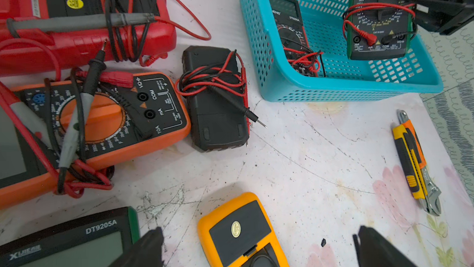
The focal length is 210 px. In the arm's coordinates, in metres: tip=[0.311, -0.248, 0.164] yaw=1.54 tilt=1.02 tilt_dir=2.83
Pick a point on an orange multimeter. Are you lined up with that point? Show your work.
Orange multimeter: at (245, 257)
Spot straight below the gripper: (209, 240)
Error right in the image ≈ 0.035 m
Error up in the image ≈ -0.013 m
Image right, in the arm's axes = (cos(yaw), sin(yaw)) = (cos(1.54), sin(1.54)) = (0.031, 1.000)
Image up, in the arm's axes = (-sin(yaw), cos(yaw)) = (-1.000, 0.031)
Move = error right × image right + error up × image up = 0.035 × (0.031, 1.000) + (-0.013) × (-1.000, 0.031) = (0.014, 0.035) m
Target = tip + move = (0.311, -0.248) + (0.014, 0.035) = (0.325, -0.213) m
Length of the move = √(0.014² + 0.035²) = 0.038 m
Lined up (within 0.02 m)? 0.038 ≥ 0.02, so no
